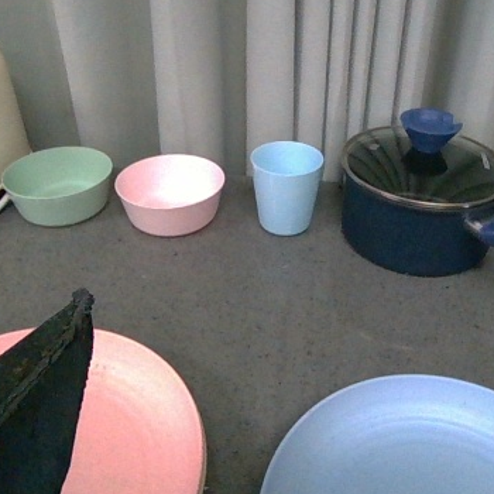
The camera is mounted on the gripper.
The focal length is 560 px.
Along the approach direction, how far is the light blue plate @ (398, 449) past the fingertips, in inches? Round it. 6 in
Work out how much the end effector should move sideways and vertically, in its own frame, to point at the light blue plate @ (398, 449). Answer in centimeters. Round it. 7 cm to the right; 27 cm down
